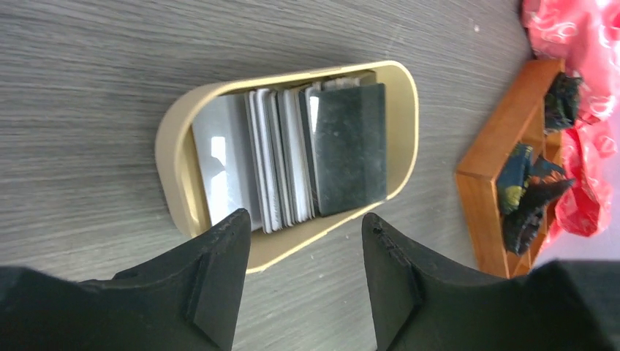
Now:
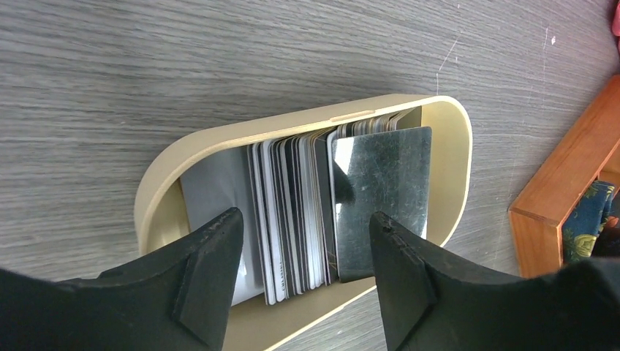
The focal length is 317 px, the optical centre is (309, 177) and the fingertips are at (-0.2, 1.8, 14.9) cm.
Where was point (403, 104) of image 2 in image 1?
[362, 65]
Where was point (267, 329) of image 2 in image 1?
[265, 251]
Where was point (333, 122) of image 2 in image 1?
[311, 74]
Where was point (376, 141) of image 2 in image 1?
[343, 94]
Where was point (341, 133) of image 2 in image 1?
[317, 88]
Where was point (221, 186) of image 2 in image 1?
[225, 129]
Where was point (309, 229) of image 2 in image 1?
[296, 168]
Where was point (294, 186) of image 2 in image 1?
[282, 130]
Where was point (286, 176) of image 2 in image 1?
[276, 122]
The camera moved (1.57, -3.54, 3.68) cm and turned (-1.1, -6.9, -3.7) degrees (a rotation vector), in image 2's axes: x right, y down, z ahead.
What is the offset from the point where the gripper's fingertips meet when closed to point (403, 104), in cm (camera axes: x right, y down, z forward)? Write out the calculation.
Match in image 1: (362, 65)
Lens distortion: small
Without the rotation = (362, 65) rotated by (1.1, 6.9, 3.7) degrees = (410, 60)
Disparity in y = 60 - 104 = -44 px
Pixels from centre = 60 - 177 = -117 px
Depth = (focal length · move down - pixels from centre · move ahead) / disparity = (317 · (-3.54) - (-117) · 3.68) / (-44) = (-1122.18 - (-430.56)) / (-44) = -691.62 / (-44) = 15.7 cm
Right of the camera = (x - centre x) · depth / focal length = (403 - 309) · 15.7 / 317 = 4.7 cm
Down from the camera = (y - centre y) · depth / focal length = (104 - 177) · 15.7 / 317 = -3.6 cm
From the fingertips = (right, down, depth) - fingertips = (4.7, -3.6, 15.7) - (-0.2, 1.8, 14.9) = (4.9, -5.4, 0.8) cm
Between the fingers? no
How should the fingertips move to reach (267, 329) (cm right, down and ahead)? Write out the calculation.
Match in image 1: (265, 251)
Lens distortion: small
Without the rotation = (265, 251) rotated by (1.1, 6.9, 3.7) degrees = (299, 242)
Disparity in y = 242 - 329 = -87 px
Pixels from centre = 242 - 177 = 65 px
Depth = (focal length · move down - pixels from centre · move ahead) / disparity = (317 · (-3.54) - 65 · 3.68) / (-87) = (-1122.18 - 239.2) / (-87) = -1361.38 / (-87) = 15.6 cm
Right of the camera = (x - centre x) · depth / focal length = (267 - 309) · 15.6 / 317 = -2.1 cm
Down from the camera = (y - centre y) · depth / focal length = (329 - 177) · 15.6 / 317 = 7.5 cm
From the fingertips = (right, down, depth) - fingertips = (-2.1, 7.5, 15.6) - (-0.2, 1.8, 14.9) = (-1.9, 5.7, 0.7) cm
Between the fingers? no
